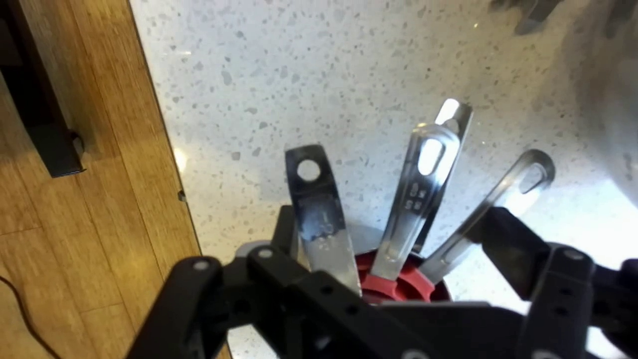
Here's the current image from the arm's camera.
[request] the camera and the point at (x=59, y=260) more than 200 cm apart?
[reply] No
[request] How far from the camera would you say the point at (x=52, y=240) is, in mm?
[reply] 1121
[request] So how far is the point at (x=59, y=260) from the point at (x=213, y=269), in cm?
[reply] 131.8
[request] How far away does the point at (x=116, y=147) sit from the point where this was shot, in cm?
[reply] 107.4
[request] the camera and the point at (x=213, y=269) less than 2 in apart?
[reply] No
